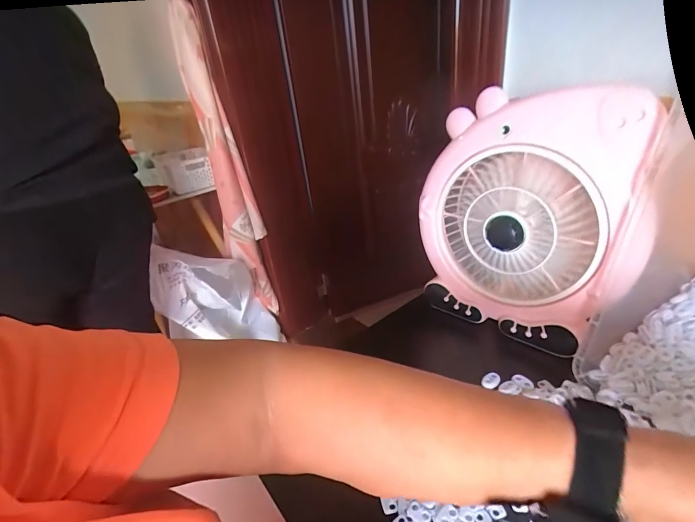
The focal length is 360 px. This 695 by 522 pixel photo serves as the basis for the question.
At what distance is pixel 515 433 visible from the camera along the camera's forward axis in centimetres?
19.6

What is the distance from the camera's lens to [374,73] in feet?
3.926

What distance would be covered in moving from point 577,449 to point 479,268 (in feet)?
1.109

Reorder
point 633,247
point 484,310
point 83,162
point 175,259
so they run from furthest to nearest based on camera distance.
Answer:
point 175,259, point 83,162, point 484,310, point 633,247

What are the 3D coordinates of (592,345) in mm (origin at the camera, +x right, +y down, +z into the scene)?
(252, 87, 373)

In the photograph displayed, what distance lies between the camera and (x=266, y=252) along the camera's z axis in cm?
138.4

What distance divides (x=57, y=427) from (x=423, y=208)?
42.2 centimetres

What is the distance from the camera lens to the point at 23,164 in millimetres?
702

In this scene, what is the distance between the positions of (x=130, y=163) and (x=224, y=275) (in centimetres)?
48.4

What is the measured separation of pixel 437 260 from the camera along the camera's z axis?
20.09 inches

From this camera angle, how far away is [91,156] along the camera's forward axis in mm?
741

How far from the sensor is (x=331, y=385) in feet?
0.724

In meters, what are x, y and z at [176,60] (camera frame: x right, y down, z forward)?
(-0.489, -0.570, 1.033)

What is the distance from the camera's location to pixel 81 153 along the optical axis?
28.73 inches

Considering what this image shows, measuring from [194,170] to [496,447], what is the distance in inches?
51.64

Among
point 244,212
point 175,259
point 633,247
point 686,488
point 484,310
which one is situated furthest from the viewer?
point 244,212

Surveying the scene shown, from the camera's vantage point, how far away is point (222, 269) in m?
1.232

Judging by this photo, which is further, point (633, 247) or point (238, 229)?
point (238, 229)

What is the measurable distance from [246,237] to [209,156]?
30.6 cm

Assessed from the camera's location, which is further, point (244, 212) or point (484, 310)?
point (244, 212)

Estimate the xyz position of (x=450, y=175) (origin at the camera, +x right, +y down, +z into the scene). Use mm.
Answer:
(126, -104, 443)

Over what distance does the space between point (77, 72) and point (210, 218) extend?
0.730 metres

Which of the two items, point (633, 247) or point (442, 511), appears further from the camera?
point (633, 247)
